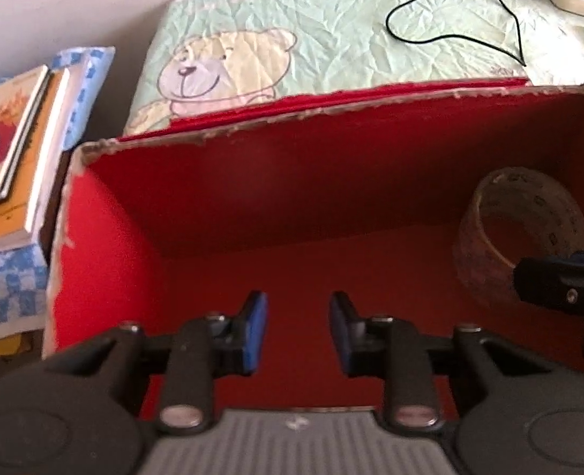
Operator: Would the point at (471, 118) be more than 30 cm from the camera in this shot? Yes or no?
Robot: No.
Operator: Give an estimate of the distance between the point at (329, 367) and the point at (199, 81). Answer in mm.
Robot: 307 mm.
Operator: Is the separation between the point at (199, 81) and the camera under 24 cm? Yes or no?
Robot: No.
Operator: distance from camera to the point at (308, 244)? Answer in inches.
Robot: 11.2 in.
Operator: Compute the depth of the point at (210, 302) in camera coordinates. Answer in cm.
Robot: 27.1 cm.
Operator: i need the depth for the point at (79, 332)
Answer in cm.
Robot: 15.3 cm.
